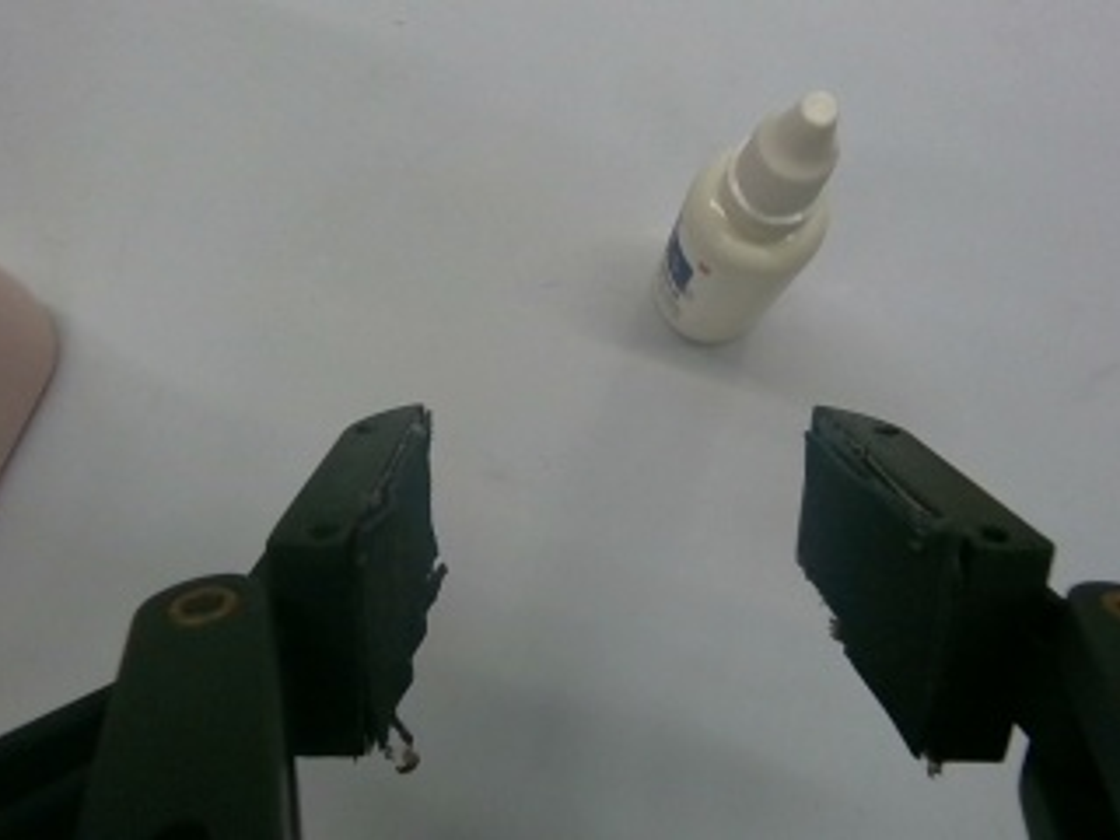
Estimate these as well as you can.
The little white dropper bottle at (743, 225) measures 3cm across.
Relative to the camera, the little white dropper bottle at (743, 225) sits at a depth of 16cm.
